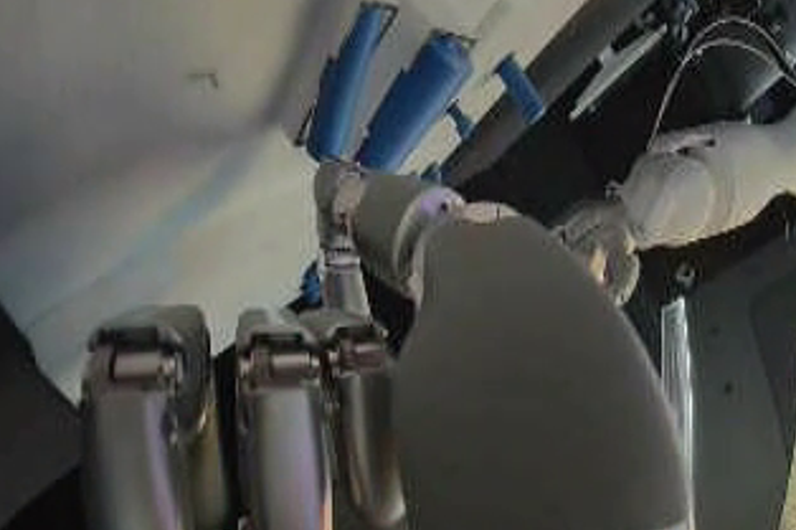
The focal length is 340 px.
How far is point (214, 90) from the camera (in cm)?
8.6
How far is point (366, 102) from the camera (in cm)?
13.1
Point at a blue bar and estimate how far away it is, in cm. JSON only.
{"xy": [330, 135], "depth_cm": 11.7}
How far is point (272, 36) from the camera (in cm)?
8.8
